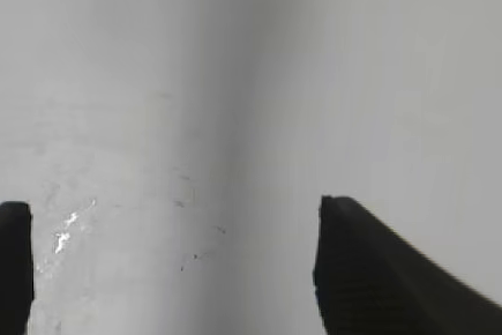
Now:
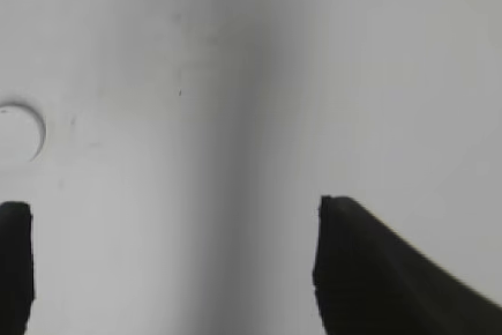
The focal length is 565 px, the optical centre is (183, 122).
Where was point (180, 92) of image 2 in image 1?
[187, 291]
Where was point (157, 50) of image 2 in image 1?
[161, 245]
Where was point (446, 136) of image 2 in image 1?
hidden
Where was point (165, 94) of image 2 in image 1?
[170, 293]
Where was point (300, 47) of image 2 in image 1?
hidden
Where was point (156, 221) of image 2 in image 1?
out of view
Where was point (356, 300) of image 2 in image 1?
on the gripper
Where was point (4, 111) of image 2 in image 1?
out of view
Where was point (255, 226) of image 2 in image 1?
out of view
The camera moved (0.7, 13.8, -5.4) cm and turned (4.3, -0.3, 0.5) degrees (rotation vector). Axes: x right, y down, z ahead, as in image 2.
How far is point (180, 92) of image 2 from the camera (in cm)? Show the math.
Same point in image 1: (187, 291)
Lens distortion: small
Without the rotation = (187, 291) rotated by (-4.3, 0.3, -0.5) degrees = (192, 338)
Shift in y = 338 - 92 = 246 px
Pixels from centre = 338 - 122 = 216 px
Depth = (focal length * move down - pixels from centre * move ahead) / shift = (565 * 13.8 - 216 * (-5.4)) / 246 = (7797 - (-1166.4)) / 246 = 8963.4 / 246 = 36.4 cm
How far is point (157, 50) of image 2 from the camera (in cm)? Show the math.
Same point in image 1: (161, 245)
Lens distortion: small
Without the rotation = (161, 245) rotated by (-4.3, 0.3, -0.5) degrees = (165, 290)
Shift in y = 290 - 50 = 240 px
Pixels from centre = 290 - 122 = 168 px
Depth = (focal length * move down - pixels from centre * move ahead) / shift = (565 * 13.8 - 168 * (-5.4)) / 240 = (7797 - (-907.2)) / 240 = 8704.2 / 240 = 36.3 cm
